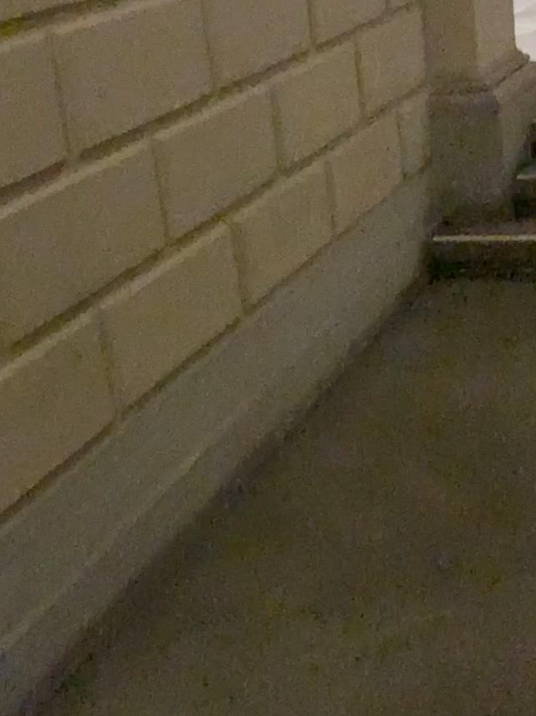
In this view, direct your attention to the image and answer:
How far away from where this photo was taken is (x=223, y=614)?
8.74 ft

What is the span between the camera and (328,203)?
3.83 metres

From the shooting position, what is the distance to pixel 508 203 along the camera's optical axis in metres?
4.71

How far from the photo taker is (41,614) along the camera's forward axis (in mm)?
2431

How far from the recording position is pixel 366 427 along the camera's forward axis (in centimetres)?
345

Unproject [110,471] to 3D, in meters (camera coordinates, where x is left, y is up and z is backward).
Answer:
(0.32, -0.23, -2.71)

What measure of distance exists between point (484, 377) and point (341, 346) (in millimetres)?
430

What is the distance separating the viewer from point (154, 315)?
2902 millimetres

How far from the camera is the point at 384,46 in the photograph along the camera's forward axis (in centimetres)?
423

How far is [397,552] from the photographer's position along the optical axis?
2814 millimetres

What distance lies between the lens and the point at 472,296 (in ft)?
14.1

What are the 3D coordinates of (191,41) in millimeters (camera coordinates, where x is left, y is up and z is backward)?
(177, 732, -3018)

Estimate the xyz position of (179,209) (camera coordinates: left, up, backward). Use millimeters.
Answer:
(203, 339, -2998)
